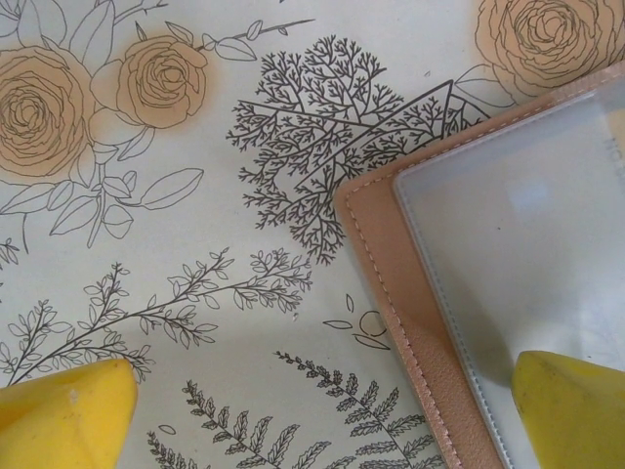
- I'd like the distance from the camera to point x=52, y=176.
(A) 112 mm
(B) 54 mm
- A
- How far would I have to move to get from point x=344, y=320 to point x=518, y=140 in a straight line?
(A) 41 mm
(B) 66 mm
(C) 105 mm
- B
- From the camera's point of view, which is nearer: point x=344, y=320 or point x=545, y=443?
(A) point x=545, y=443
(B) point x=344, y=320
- A
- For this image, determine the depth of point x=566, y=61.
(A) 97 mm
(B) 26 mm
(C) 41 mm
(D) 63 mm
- A
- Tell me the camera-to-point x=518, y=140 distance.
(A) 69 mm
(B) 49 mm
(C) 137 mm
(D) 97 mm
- D
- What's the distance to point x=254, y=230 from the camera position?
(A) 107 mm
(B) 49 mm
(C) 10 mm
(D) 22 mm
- A
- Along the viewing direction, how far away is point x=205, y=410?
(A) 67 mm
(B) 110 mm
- B
